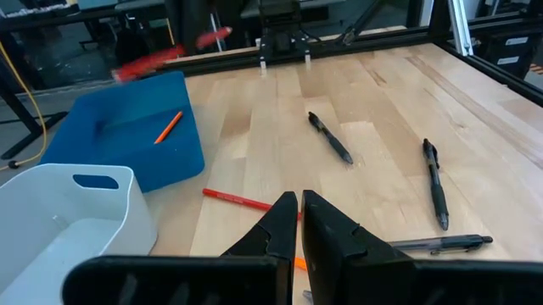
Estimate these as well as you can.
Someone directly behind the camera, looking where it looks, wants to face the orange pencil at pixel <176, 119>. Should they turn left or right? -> left
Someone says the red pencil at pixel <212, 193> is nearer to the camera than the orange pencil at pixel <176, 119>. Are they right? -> yes
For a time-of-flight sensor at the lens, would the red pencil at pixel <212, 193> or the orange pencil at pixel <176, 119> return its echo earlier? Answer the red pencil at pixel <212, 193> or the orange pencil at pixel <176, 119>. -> the red pencil
